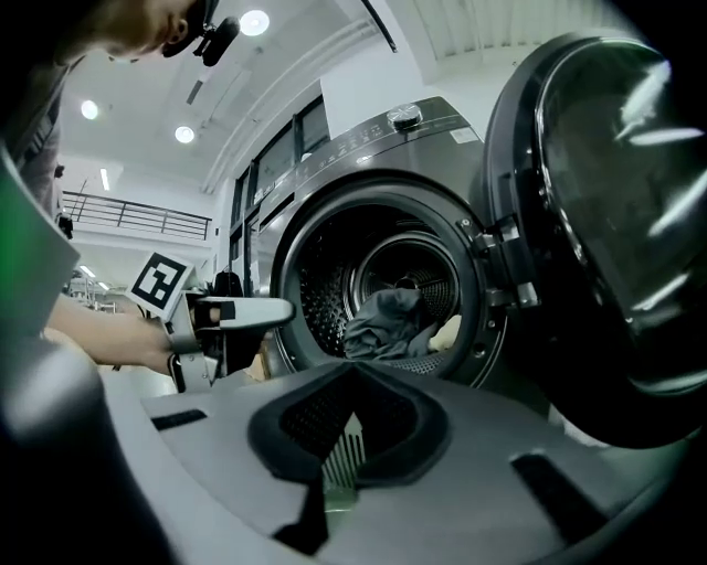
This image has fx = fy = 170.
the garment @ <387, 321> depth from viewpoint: 34.1 centimeters
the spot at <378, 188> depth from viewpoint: 27.9 centimeters
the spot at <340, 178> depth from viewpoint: 29.8 centimeters
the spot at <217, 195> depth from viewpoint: 400.6 centimeters
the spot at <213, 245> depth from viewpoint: 353.8 centimeters
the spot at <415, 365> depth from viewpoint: 25.7 centimeters
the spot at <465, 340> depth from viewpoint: 19.8 centimeters
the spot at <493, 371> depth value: 16.5 centimeters
